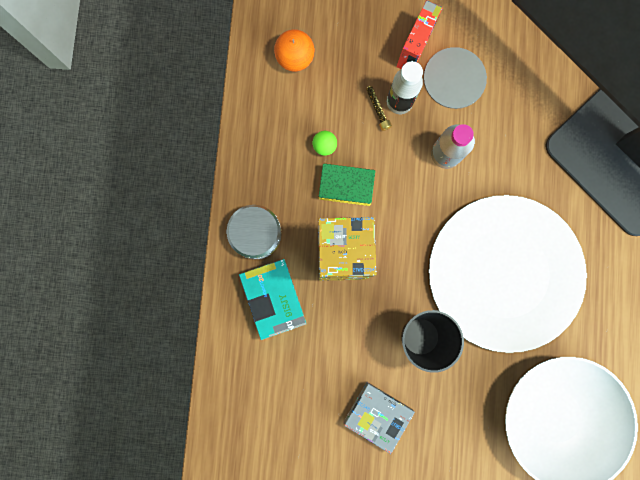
The plate seen at (508, 273) and the surface at (567, 164): distance in cm? Leave out the unit.

20.4

How long would a straight line from the surface at (565, 112) to the box seen at (272, 299) be in cm? Leave out the unit.

57.5

what's the real distance the surface at (617, 230) to the can seen at (254, 231)
I need it in cm. Leave out the unit.

59.0

I'd like the distance from the camera to the box seen at (272, 299). I need it in cm. Leave out the unit.

91.4

